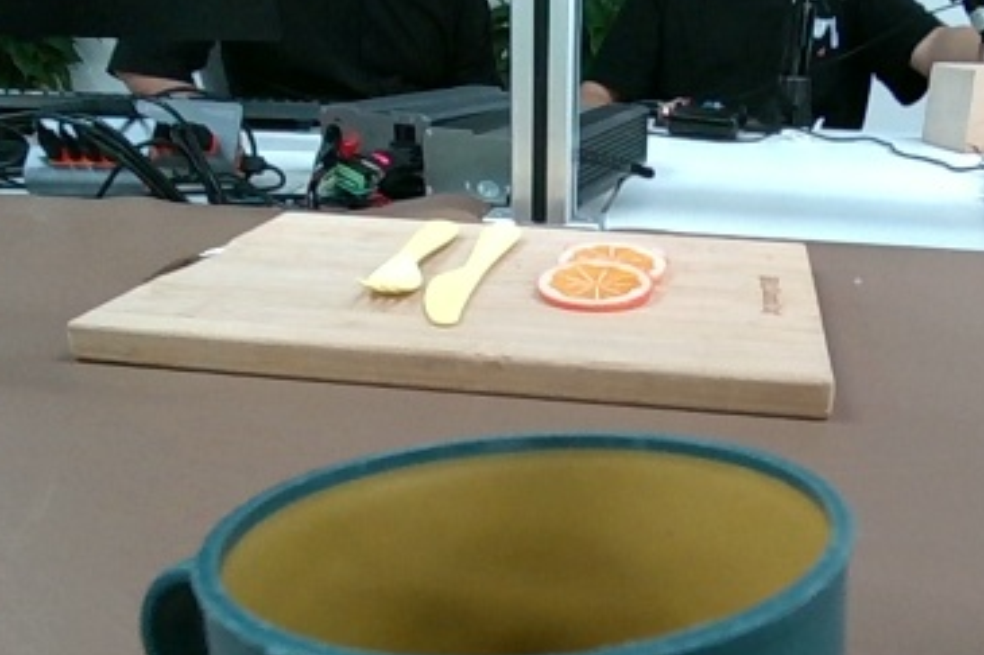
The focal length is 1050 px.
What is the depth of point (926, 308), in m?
0.57
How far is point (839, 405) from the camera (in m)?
0.44
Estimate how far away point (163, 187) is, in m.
0.79
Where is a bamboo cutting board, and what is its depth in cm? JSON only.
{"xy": [726, 338], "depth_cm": 46.0}
